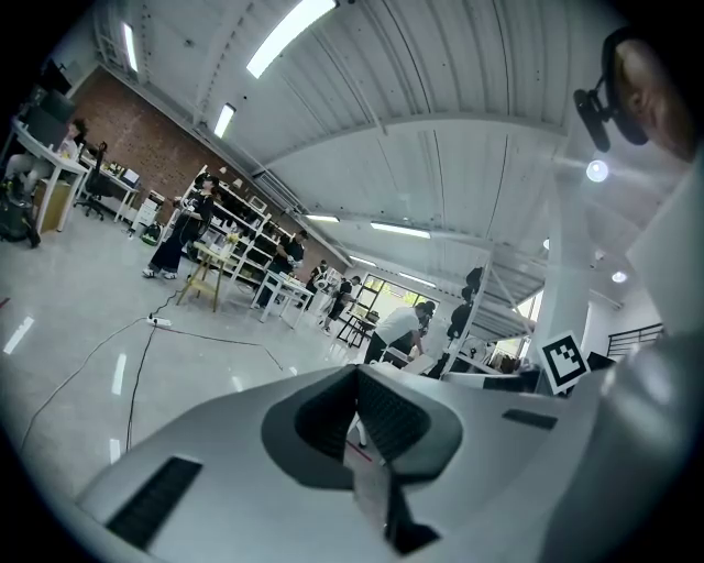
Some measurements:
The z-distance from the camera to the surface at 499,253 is 3.5 ft.
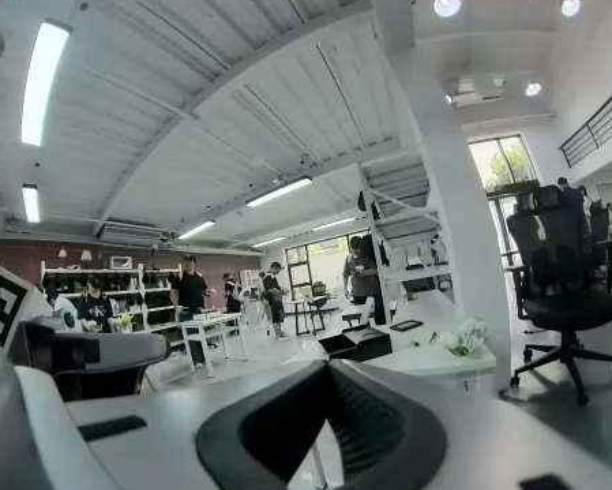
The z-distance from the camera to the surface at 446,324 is 2.8 ft.
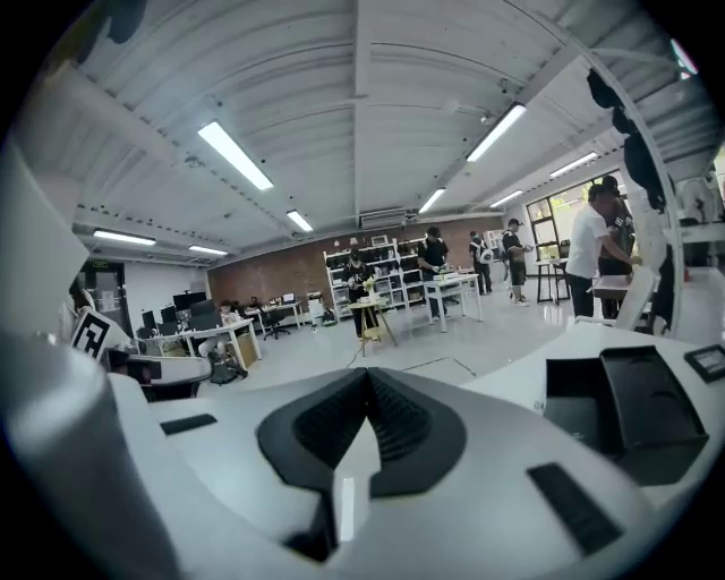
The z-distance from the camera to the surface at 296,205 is 11.0 ft.
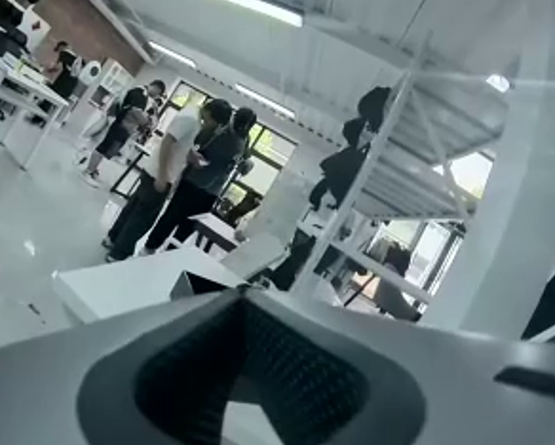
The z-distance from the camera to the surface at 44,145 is 10.2 ft.
